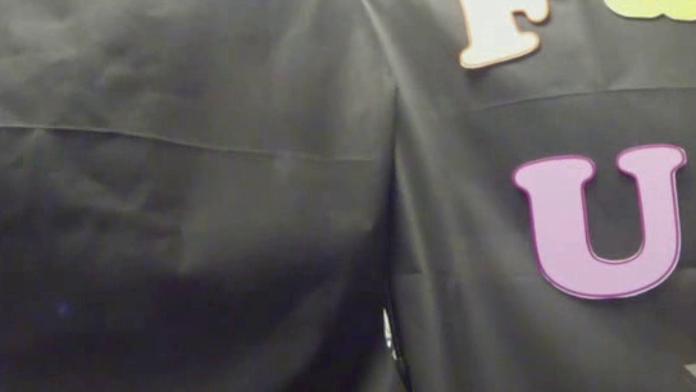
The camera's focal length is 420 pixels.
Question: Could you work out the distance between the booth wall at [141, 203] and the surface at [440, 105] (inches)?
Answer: 16.5in.

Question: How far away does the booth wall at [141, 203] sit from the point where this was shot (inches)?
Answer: 13.4in.

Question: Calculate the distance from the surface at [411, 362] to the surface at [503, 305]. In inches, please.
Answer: 6.4in.

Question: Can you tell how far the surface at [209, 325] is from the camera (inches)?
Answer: 14.8in.

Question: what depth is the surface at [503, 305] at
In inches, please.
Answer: 19.8in.

